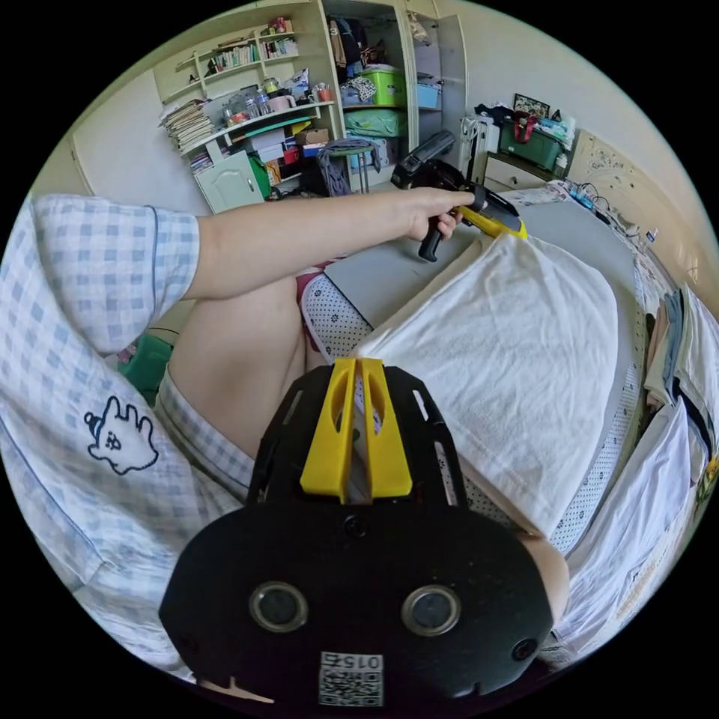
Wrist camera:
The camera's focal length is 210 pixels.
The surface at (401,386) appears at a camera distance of 10 cm.
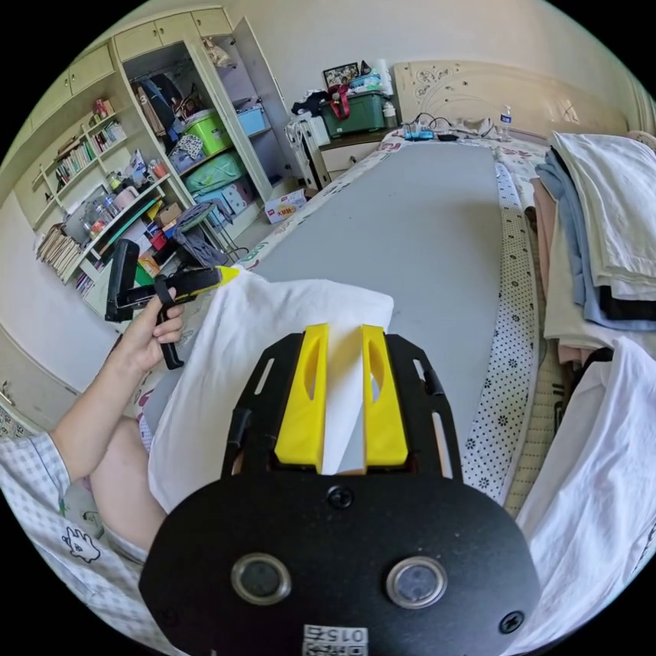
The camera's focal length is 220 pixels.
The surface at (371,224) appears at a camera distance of 45 cm.
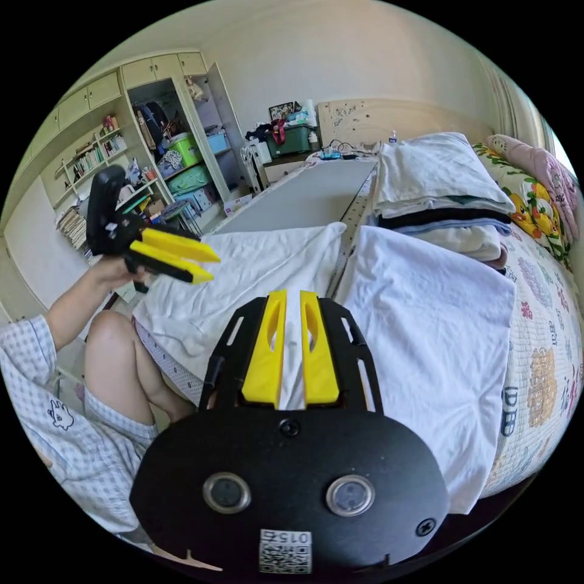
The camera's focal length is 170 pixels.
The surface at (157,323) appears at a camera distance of 39 cm.
